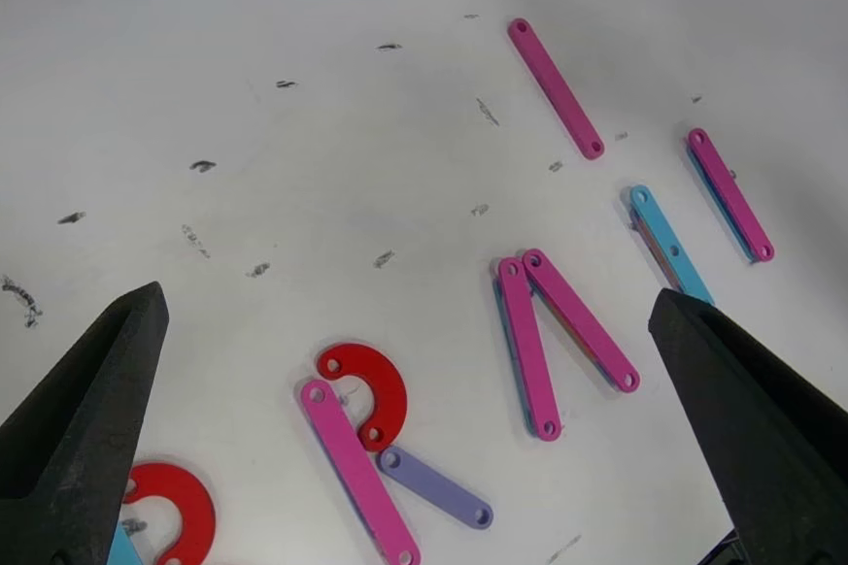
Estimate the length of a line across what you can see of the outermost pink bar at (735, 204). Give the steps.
Actual size ≈ 13.0 cm
Edge pixels: (692, 130), (767, 260)
Size in the image = √((767 − 692)² + (260 − 130)²) = 150 px
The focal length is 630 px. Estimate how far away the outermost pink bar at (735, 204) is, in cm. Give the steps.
Distance = focal length × actual size / size in the image = 630 × 13.0 / 150 = 54.6 cm
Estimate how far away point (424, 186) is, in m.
0.450
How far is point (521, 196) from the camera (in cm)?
47.6
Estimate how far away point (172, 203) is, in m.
0.390
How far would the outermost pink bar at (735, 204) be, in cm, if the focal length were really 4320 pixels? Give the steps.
Distance = focal length × actual size / size in the image = 4320 × 13.0 / 150 = 374.4 cm
